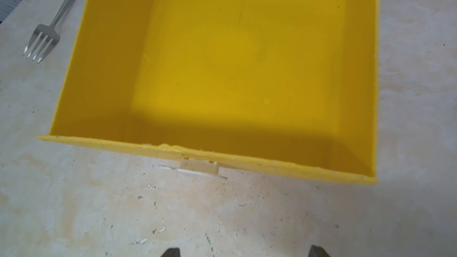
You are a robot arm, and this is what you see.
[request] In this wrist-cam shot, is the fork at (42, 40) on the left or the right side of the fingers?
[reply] I'd say left.
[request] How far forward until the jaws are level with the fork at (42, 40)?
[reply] That'd be 28.6 cm.
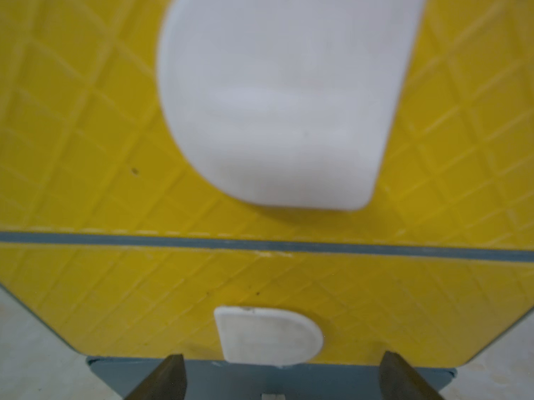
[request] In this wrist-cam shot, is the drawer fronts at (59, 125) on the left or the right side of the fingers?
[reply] I'd say left.
